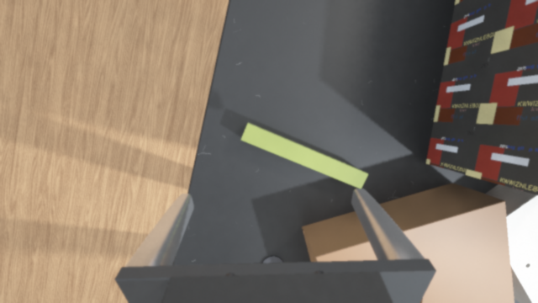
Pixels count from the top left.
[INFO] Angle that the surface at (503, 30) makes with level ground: 90°
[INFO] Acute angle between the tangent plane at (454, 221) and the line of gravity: 89°
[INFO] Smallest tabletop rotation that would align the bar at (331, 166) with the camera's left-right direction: 23°
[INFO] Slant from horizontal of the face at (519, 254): 0°
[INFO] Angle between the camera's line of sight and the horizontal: 80°
